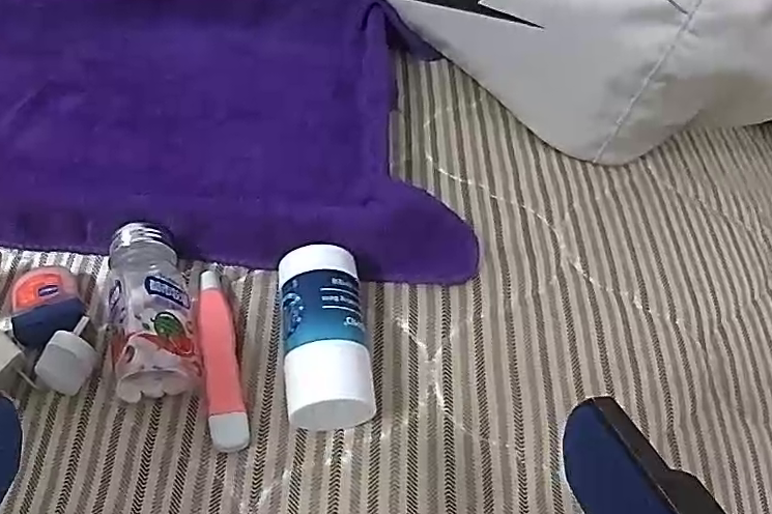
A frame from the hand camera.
Suppose a toy car drives from the soft towel at x=53, y=115 straight to the photo's left side. Does it have to cross the middle of the photo?
A) yes
B) no
=> B
Turn this photo 90° to the right: does the small bottle at x=151, y=325 end up below or above the white canister at x=323, y=331?
A) below
B) above
=> B
If the white canister at x=323, y=331 should be pushed away from the small bottle at x=151, y=325, do the fingers go on its right or left side in the camera image?
A) left
B) right
=> A
Suppose the soft towel at x=53, y=115 gets flicked horizontally so it crosses the whole picture before leaving. Does it go right or left?
A) right
B) left
=> A
